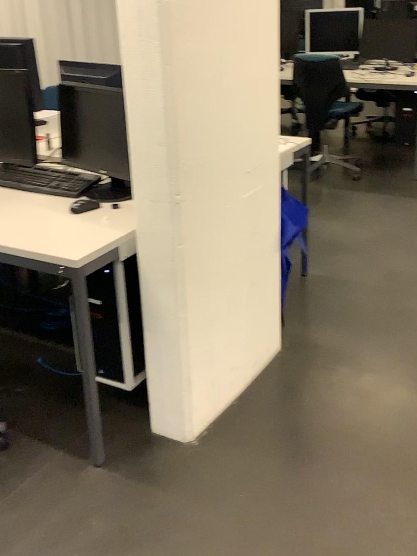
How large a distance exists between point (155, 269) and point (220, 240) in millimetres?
260

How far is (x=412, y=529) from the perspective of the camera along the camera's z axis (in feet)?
6.57

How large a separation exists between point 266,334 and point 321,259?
116cm

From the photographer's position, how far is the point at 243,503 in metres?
2.13

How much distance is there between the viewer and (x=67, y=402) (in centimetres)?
265

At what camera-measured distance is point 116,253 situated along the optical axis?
7.14ft

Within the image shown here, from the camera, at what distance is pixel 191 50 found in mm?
1953

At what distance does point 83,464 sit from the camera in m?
2.31

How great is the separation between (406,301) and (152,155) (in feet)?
5.71

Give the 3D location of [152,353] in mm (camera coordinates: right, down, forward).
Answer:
(-188, 252, 2359)

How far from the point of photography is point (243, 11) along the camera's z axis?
215cm

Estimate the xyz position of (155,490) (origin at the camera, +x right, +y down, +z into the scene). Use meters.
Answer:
(-0.16, 0.65, 2.19)

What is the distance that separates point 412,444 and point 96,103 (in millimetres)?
1633

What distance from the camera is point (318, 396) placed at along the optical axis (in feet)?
8.61

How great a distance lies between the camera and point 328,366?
2.81 meters

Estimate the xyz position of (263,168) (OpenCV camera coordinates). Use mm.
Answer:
(197, -396, 2467)
